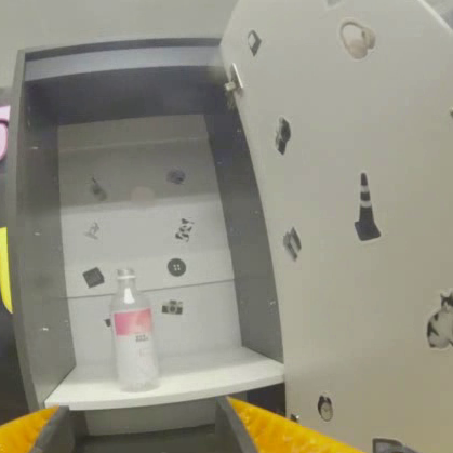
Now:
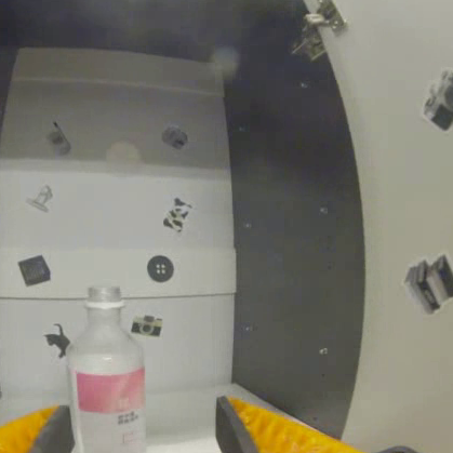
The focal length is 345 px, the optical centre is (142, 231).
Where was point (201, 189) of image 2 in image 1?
[200, 209]
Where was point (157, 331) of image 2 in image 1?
[180, 310]
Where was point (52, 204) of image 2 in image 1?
[99, 234]
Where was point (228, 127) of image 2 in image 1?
[213, 162]
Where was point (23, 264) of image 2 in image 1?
[85, 274]
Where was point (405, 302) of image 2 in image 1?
[285, 259]
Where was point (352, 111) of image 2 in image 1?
[254, 150]
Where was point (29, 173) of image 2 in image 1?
[82, 215]
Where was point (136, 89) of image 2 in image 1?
[144, 146]
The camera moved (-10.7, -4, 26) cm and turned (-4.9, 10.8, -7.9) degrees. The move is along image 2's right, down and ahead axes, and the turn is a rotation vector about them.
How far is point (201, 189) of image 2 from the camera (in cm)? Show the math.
Same point in image 1: (200, 209)
Lens distortion: too large to triangulate
Estimated depth ≈ 57.6 cm
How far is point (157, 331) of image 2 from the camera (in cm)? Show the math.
Same point in image 1: (180, 310)
Lens distortion: too large to triangulate
Estimated depth ≈ 52.2 cm
